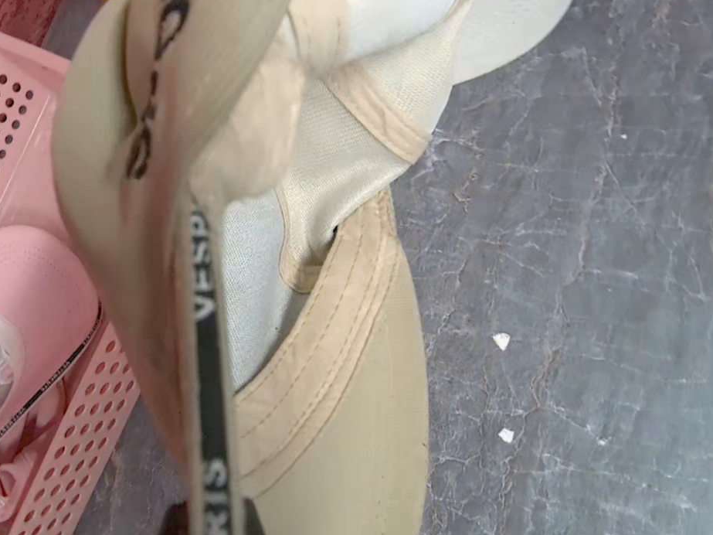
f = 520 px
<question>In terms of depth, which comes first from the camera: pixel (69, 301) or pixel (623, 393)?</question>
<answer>Pixel (623, 393)</answer>
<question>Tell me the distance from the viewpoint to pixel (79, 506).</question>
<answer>0.362 meters</answer>
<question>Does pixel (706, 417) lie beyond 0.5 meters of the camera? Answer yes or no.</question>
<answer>No</answer>
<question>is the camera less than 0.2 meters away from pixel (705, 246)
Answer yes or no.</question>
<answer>No</answer>
